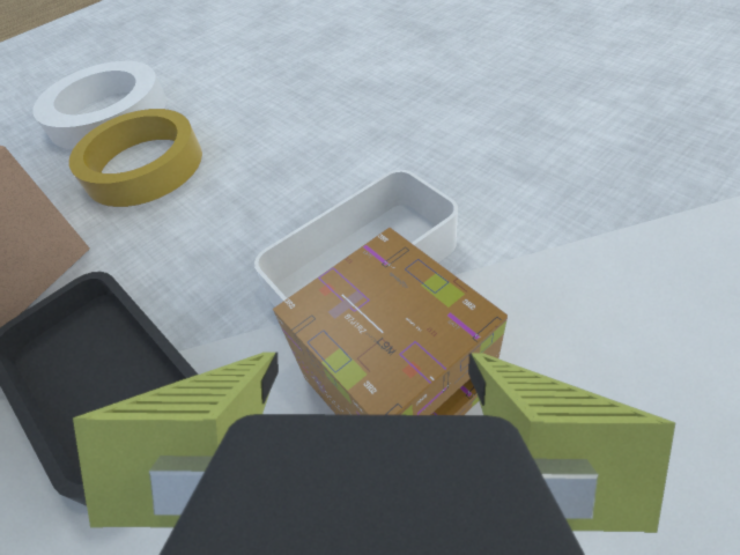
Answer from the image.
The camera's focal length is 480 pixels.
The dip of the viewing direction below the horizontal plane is 51°.
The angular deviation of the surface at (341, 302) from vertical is 90°.
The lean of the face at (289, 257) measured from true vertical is 0°.
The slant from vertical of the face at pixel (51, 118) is 90°.
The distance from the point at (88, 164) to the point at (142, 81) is 4.5 inches.
